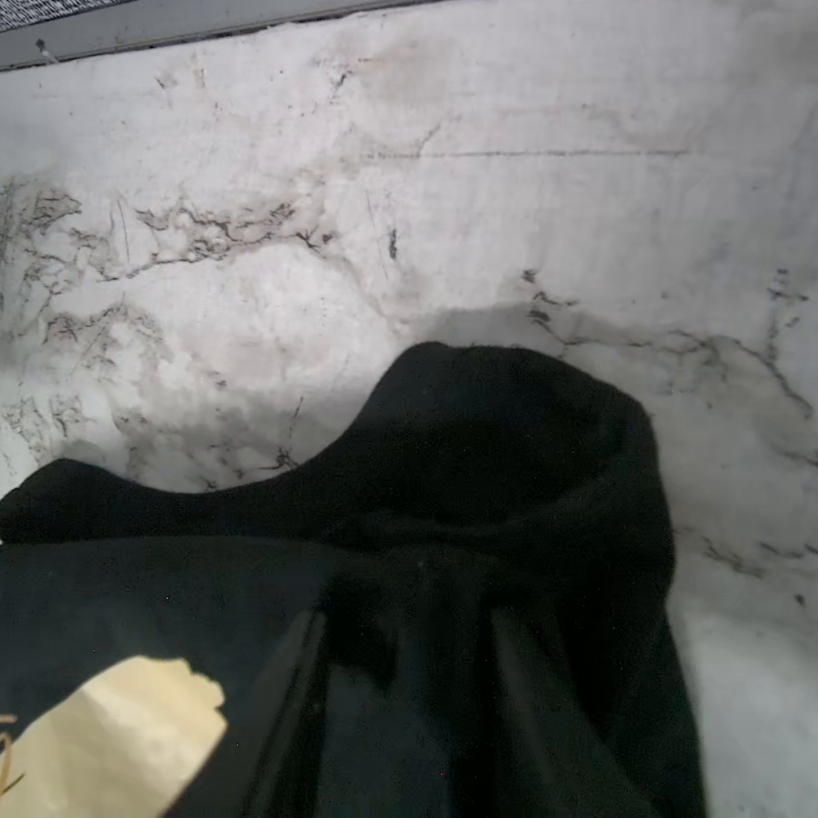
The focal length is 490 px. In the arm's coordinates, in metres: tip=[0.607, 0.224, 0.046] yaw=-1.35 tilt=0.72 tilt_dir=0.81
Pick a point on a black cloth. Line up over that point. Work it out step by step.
Black cloth: at (483, 495)
Where the gripper would land: (413, 647)
Gap right in the image ≈ 0.005 m
Gap up in the image ≈ 0.024 m
Image right, in the arm's axes = (cos(yaw), sin(yaw)) = (cos(-1.35), sin(-1.35)) = (0.219, -0.976)
Image up, in the arm's axes = (-sin(yaw), cos(yaw)) = (0.976, 0.219)
Move = gap right × image right + gap up × image up = 0.005 × (0.219, -0.976) + 0.024 × (0.976, 0.219) = (0.025, 0.000) m
Goal = tip + move = (0.607, 0.224) + (0.025, 0.000) = (0.632, 0.224) m
Length of the move = √(0.025² + 0.000²) = 0.025 m
Lined up before the move (within 0.02 m)? 0.025 ≥ 0.02, so no
